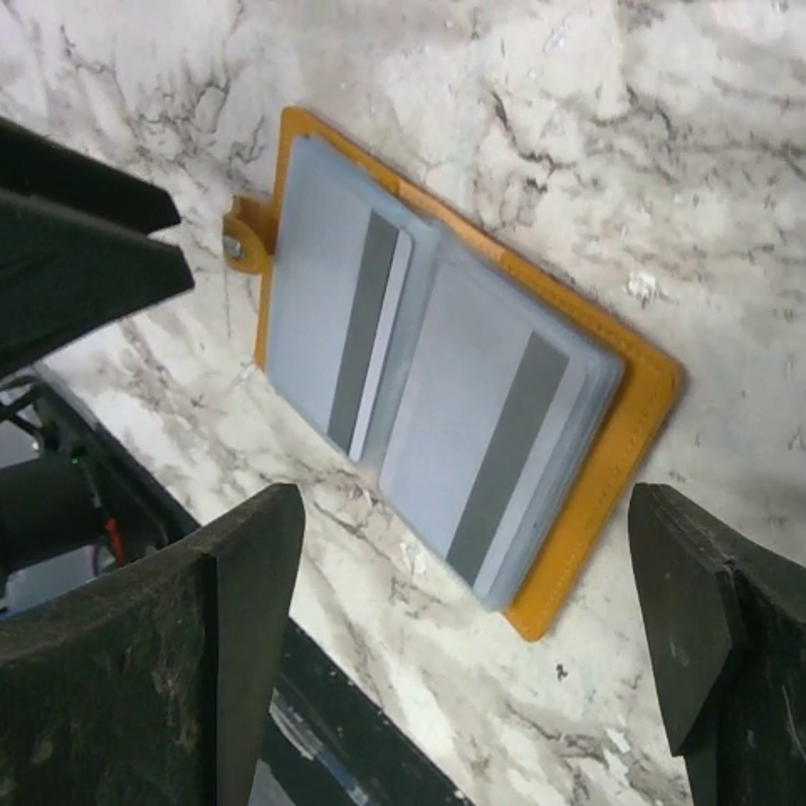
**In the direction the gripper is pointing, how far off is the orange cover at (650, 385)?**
Around 3.2 centimetres

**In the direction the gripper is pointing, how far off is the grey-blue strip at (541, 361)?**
Around 4.5 centimetres

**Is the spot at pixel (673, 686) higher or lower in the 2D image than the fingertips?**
Lower

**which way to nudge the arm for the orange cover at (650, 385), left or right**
Right

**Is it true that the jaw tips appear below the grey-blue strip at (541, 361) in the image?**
Yes

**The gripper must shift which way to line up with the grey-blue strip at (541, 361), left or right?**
Right

